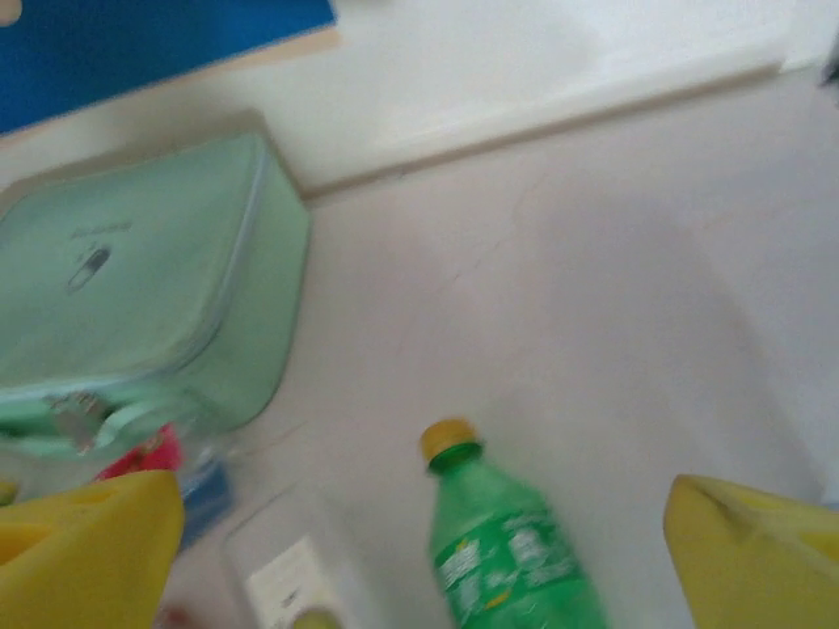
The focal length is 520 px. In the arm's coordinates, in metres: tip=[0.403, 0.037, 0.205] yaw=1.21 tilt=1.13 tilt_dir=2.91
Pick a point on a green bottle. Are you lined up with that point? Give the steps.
Green bottle: pixel (511, 557)
Where the gripper would land, going straight down: (514, 605)
Error right in the image ≈ 0.001 m
Error up in the image ≈ 0.017 m
Image right, in the arm's axes = (cos(yaw), sin(yaw)) = (cos(1.21), sin(1.21)) = (0.353, 0.936)
Image up, in the arm's axes = (-sin(yaw), cos(yaw)) = (-0.936, 0.353)
Move = error right * image right + error up * image up = 0.001 * (0.353, 0.936) + 0.017 * (-0.936, 0.353) = (-0.016, 0.007) m
Target = tip + move = (0.403, 0.037) + (-0.016, 0.007) = (0.387, 0.044) m
Length of the move = sqrt((-0.016)^2 + 0.007^2) = 0.017 m
Lined up (within 0.02 m)? 0.017 < 0.02, so yes
